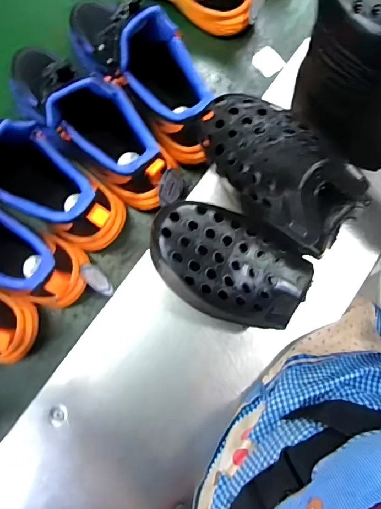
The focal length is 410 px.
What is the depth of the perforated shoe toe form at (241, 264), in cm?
35.7
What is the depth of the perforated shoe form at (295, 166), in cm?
31.1
